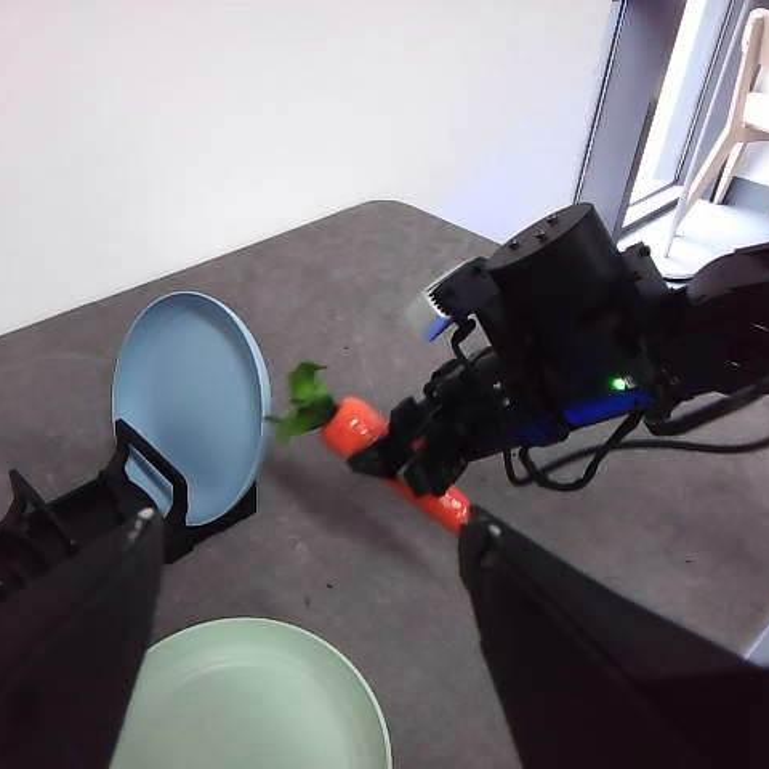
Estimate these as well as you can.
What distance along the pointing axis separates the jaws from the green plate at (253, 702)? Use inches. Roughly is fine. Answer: 11
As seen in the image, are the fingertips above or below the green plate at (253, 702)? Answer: above
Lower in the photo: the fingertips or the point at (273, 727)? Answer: the point at (273, 727)
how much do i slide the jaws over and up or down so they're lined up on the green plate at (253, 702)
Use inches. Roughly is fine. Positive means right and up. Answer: -2, -13
